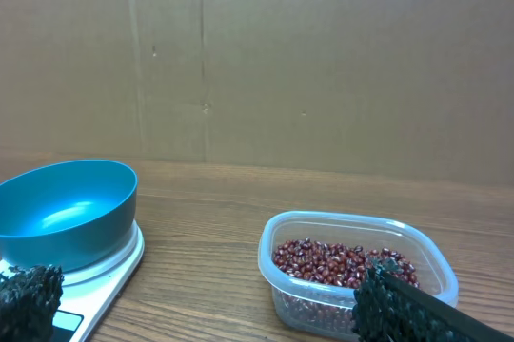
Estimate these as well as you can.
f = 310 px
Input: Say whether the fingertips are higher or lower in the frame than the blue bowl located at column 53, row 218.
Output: The fingertips are lower in the frame.
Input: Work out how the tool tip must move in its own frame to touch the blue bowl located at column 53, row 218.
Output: You'd move 20.7 cm left, 15.0 cm down and 26.1 cm forward.
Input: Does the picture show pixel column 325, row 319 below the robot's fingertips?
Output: Yes.
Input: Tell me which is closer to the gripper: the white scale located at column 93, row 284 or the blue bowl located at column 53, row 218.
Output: It's the white scale that's closer.
